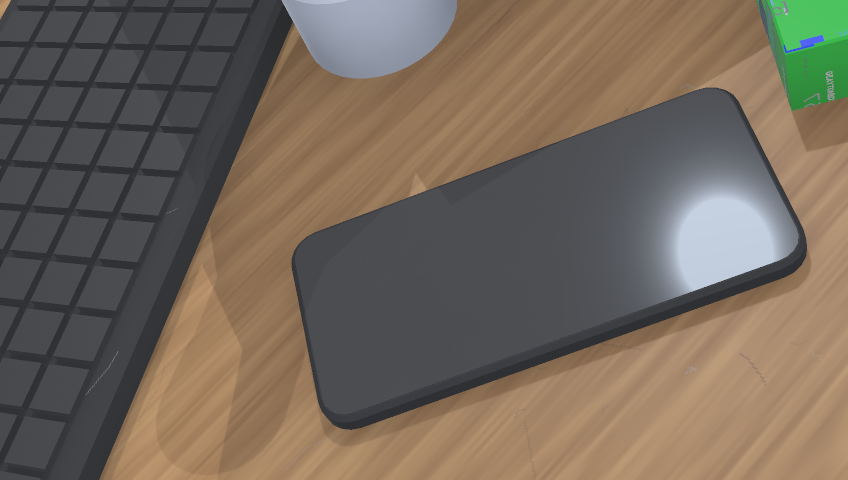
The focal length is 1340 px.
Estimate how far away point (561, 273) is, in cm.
40.8
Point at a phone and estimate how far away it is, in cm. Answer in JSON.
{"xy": [542, 257], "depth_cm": 41.3}
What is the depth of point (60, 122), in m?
0.502
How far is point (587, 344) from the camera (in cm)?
39.7
